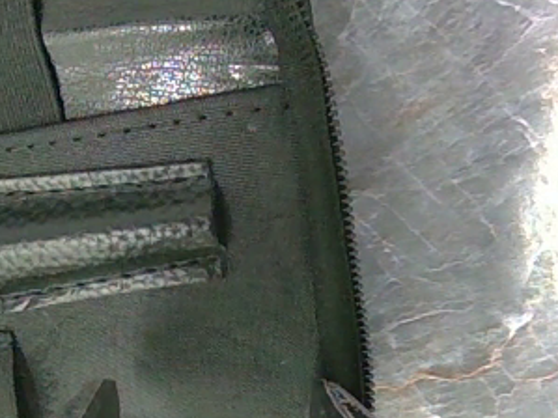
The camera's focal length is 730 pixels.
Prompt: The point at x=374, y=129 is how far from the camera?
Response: 140 millimeters.

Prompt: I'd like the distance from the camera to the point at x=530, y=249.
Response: 140 millimeters.

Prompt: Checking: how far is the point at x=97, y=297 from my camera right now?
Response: 151 millimeters.

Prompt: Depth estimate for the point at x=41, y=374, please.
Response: 158 millimeters.

